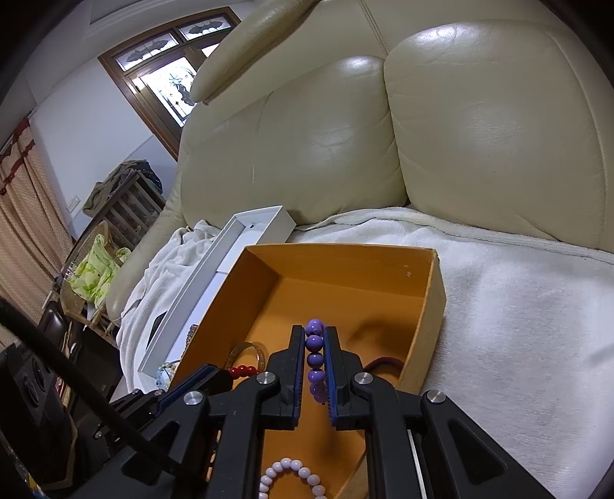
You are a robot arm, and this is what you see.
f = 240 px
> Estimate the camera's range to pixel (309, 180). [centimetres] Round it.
33 cm
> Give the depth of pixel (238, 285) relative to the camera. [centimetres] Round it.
25 cm
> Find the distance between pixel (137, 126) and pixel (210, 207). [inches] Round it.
96 in
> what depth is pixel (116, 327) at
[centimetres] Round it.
106 cm
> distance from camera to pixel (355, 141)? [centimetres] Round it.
27 cm
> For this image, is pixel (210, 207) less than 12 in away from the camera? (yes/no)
no
